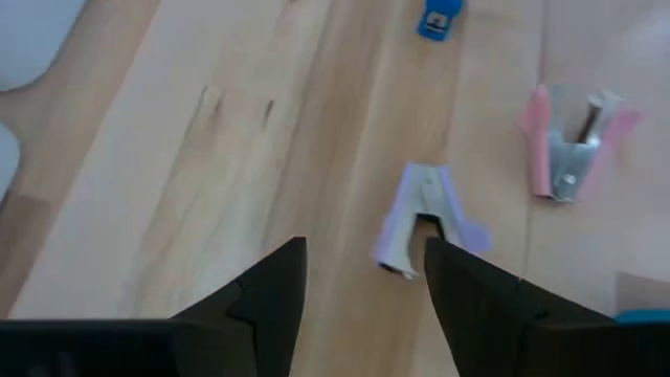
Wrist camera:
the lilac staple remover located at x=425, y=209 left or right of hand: right
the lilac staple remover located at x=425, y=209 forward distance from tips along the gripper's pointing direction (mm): 43
